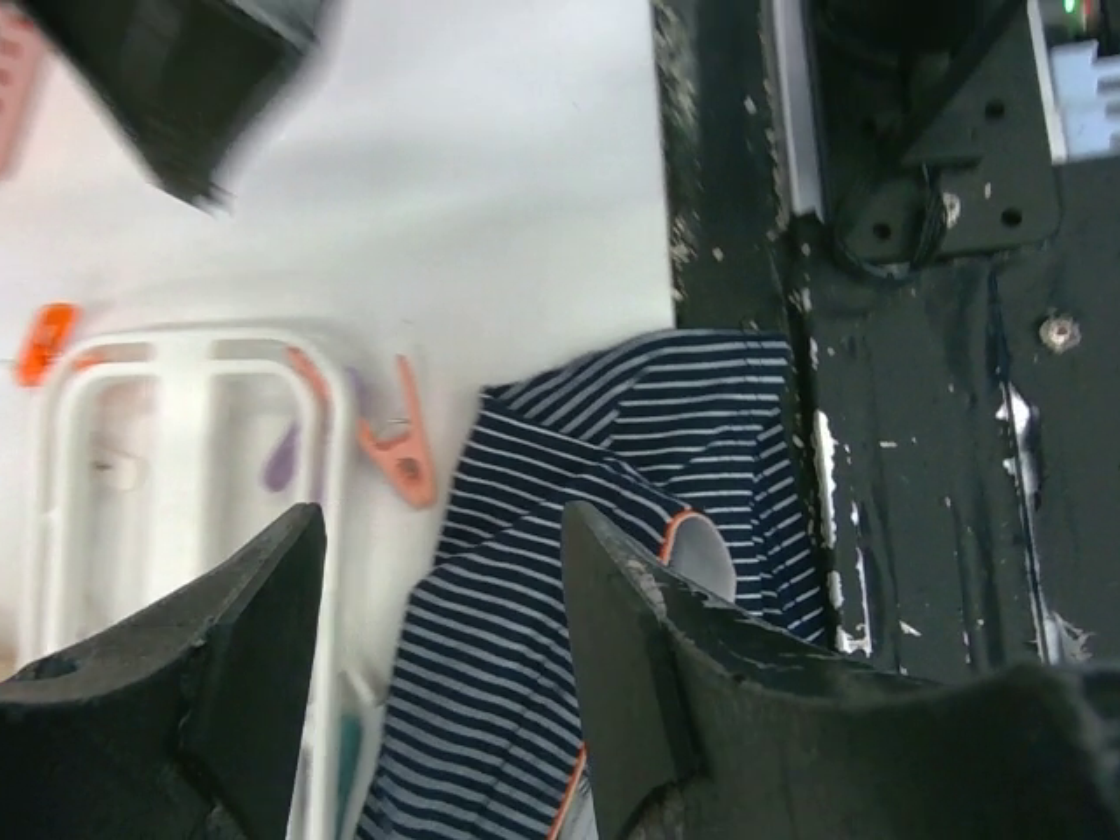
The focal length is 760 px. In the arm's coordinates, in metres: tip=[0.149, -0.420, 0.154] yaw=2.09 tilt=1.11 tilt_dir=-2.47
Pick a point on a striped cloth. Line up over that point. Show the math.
Striped cloth: pixel (643, 429)
Spot straight below the gripper: (553, 544)
Offset right in the image: about 0.035 m
Offset up in the image: about 0.040 m
Image right, in the arm's axes = (cos(yaw), sin(yaw)) = (cos(2.09), sin(2.09)) = (-0.496, 0.868)
Image up, in the arm's axes = (-sin(yaw), cos(yaw)) = (-0.868, -0.496)
Move = offset right * image right + offset up * image up = 0.035 * (-0.496, 0.868) + 0.040 * (-0.868, -0.496) = (-0.052, 0.011) m
New position = tip + move = (0.149, -0.420) + (-0.052, 0.011) = (0.097, -0.409) m
Distance to move = sqrt((-0.052)^2 + 0.011^2) = 0.053 m
Lined up before the move (within 0.02 m)? 0.053 >= 0.02, so no
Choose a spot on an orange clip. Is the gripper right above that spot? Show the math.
Orange clip: pixel (55, 322)
Spot straight below the gripper: (553, 544)
Offset right in the image: about -0.208 m
Offset up in the image: about 0.098 m
Image right, in the arm's axes = (cos(yaw), sin(yaw)) = (cos(2.09), sin(2.09)) = (-0.496, 0.868)
Image up, in the arm's axes = (-sin(yaw), cos(yaw)) = (-0.868, -0.496)
Move = offset right * image right + offset up * image up = -0.208 * (-0.496, 0.868) + 0.098 * (-0.868, -0.496) = (0.018, -0.229) m
New position = tip + move = (0.149, -0.420) + (0.018, -0.229) = (0.167, -0.649) m
Distance to move = sqrt(0.018^2 + (-0.229)^2) = 0.230 m
Lined up (within 0.02 m)? 0.230 >= 0.02, so no
